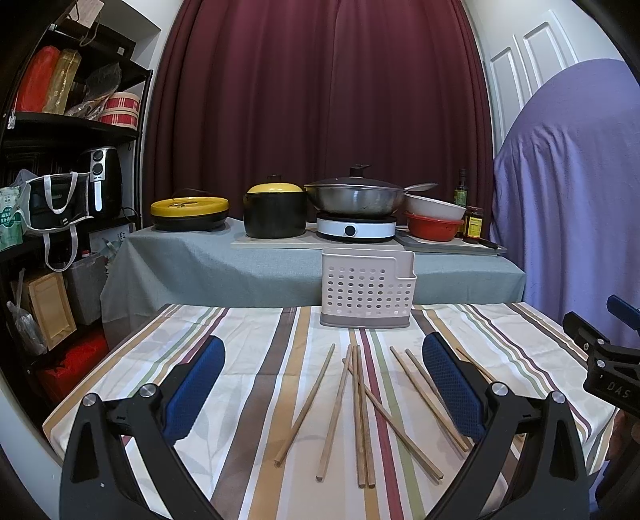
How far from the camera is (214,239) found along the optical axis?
699mm

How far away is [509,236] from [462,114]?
60.1cm

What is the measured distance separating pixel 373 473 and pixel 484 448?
208 millimetres

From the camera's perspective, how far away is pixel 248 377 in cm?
31.8

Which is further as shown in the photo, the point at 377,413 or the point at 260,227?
the point at 260,227

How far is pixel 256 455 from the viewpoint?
19.7cm

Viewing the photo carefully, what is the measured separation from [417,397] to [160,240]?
755 mm

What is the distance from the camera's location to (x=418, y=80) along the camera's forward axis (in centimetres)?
87.0

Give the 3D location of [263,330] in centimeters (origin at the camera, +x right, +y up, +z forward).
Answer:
(-11.6, -11.8, 45.6)

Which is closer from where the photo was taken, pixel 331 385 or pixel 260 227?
pixel 331 385

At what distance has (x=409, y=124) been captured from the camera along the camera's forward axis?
958 millimetres

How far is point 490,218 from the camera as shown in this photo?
0.928 metres

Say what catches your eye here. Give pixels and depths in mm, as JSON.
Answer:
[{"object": "induction hob", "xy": [354, 217], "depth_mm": 676}, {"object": "beige perforated utensil holder", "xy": [366, 290], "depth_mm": 454}, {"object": "striped tablecloth", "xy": [256, 380], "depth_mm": 316}, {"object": "yellow-lidded pan", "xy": [189, 214], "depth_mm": 670}, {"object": "black pot", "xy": [275, 211], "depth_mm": 715}, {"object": "grey-covered counter", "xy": [208, 256], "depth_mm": 623}]

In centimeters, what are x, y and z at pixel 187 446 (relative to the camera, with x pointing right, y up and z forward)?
(-15.1, -19.5, 18.7)

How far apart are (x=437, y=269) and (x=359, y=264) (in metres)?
0.303

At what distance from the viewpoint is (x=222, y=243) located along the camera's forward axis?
68.6 cm

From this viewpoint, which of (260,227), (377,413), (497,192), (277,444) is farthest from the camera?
(497,192)

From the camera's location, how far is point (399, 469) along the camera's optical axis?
0.180 meters
